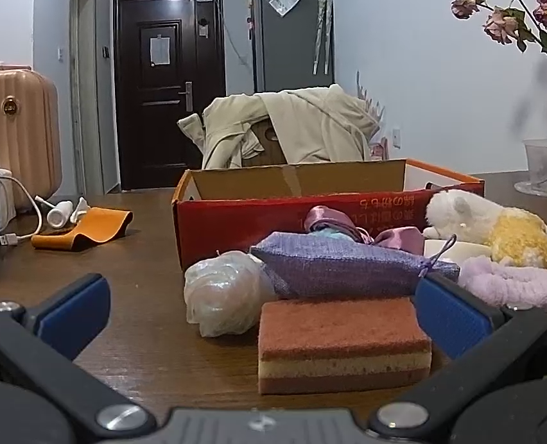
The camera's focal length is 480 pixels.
Find how much deeper pixel (199,38) is than the brown table seen at (138,246) in this image.
=> about 4.10 metres
Find how much deeper pixel (67,46) is than pixel (520,95) in this image.
=> about 2.06 metres
Find how much deeper pixel (328,115) is than the purple pouch seen at (344,274) in this image.
=> about 1.09 metres
Find how much deeper pixel (180,9) is than pixel (328,25) in this image.
=> about 1.42 metres
Find how much deeper pixel (363,122) is than the red-and-yellow sponge seen at (344,345) in this image.
=> about 1.13 metres
